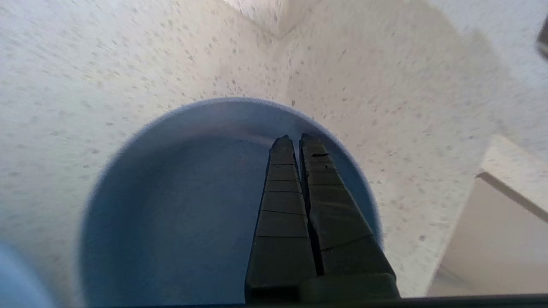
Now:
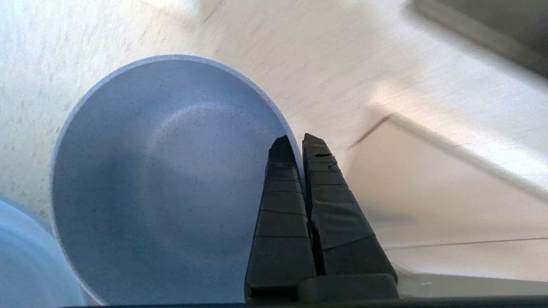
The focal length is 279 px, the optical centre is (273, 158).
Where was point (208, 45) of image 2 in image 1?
[285, 66]
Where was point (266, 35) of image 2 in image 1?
[357, 60]
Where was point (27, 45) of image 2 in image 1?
[79, 44]
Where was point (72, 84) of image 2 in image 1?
[119, 96]
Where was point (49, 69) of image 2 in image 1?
[96, 75]
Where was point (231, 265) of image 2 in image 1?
out of view
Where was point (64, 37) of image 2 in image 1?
[121, 38]
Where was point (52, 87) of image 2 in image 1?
[96, 98]
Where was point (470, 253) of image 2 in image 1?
out of view
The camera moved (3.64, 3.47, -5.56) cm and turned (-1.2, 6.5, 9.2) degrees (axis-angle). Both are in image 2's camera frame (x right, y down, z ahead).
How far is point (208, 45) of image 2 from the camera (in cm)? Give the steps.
In image 1: (285, 66)
Lens distortion: small
Corrected for the turn = (285, 66) rotated by (1.2, -6.5, -9.2) degrees = (238, 61)
Disparity in x = 238 − 208 = 30 px
Pixels from centre = 238 − 273 = -35 px
Depth = (focal length × move right − pixels from centre × move ahead) ÷ disparity = (279 × 3.64 − (-35) × (-5.56)) ÷ 30 = (1015.56 − 194.6) ÷ 30 = 820.96 ÷ 30 = 27.4 cm
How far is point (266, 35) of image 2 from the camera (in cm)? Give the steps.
In image 1: (357, 60)
Lens distortion: small
Corrected for the turn = (357, 60) rotated by (1.2, -6.5, -9.2) degrees = (307, 46)
Disparity in x = 307 − 266 = 41 px
Pixels from centre = 307 − 273 = 34 px
Depth = (focal length × move right − pixels from centre × move ahead) ÷ disparity = (279 × 3.64 − 34 × (-5.56)) ÷ 41 = (1015.56 − (-189.04)) ÷ 41 = 1204.6 ÷ 41 = 29.4 cm
